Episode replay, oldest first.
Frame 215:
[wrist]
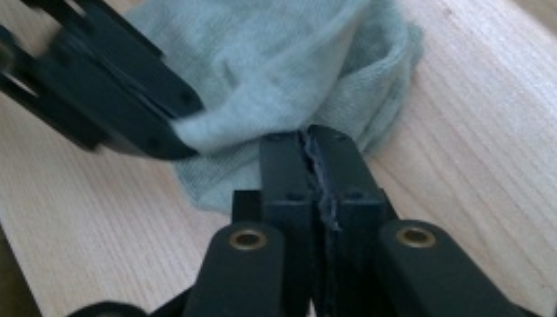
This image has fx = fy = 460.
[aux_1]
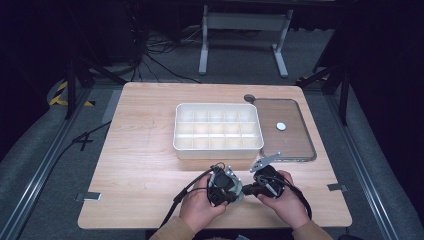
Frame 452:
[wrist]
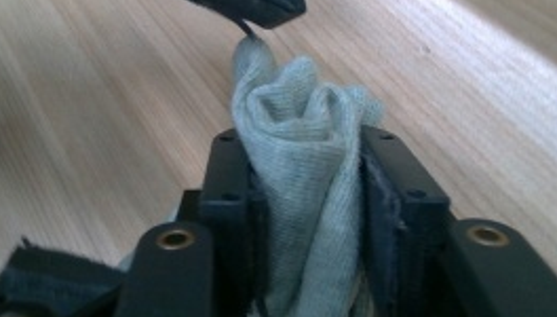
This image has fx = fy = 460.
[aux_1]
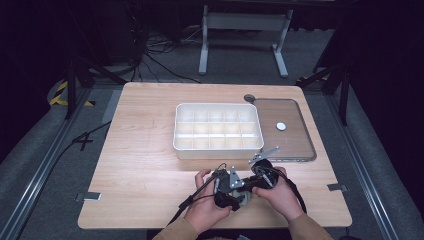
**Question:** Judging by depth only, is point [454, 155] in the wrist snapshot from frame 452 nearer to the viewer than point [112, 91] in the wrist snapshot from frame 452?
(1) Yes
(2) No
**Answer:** 1

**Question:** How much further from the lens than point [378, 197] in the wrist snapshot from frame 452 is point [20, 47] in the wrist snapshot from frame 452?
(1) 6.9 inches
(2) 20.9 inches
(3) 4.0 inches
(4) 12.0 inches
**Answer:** 3

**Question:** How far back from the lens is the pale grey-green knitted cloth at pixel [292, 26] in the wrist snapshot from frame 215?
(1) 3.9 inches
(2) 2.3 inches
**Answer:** 1

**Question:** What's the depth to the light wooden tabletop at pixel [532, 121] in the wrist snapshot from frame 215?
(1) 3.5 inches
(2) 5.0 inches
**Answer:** 2

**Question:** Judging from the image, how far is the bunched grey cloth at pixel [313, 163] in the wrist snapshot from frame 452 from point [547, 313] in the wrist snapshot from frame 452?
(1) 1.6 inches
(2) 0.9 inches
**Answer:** 1

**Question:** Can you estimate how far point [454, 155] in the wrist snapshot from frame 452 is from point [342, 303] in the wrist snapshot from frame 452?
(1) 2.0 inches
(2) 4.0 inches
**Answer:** 1

